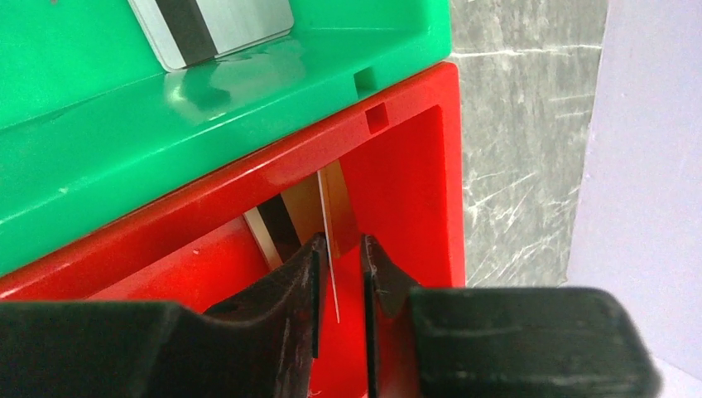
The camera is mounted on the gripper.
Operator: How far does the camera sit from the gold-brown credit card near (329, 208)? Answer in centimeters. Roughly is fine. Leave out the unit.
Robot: 19
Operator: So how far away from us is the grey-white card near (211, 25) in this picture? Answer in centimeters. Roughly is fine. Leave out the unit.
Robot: 13
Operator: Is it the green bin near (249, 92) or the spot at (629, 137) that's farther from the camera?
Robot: spot at (629, 137)
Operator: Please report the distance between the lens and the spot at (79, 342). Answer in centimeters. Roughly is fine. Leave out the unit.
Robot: 3
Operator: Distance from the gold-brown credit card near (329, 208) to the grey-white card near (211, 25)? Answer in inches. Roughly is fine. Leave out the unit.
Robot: 4
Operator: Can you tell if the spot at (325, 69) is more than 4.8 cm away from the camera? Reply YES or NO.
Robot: YES
